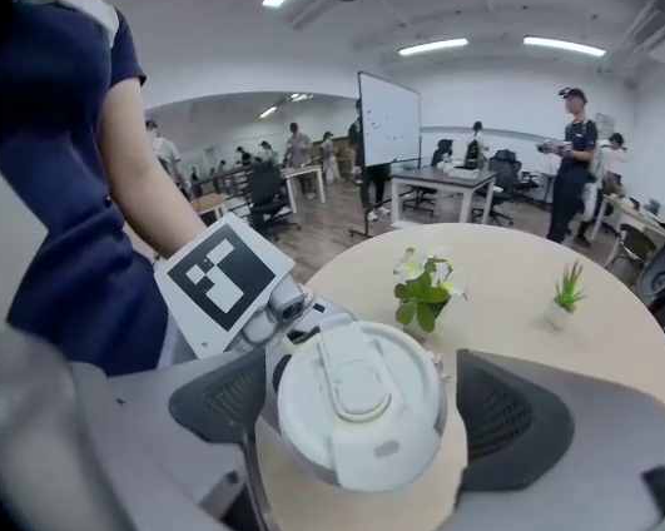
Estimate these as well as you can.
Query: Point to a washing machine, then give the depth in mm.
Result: I don't see any washing machine in this image.
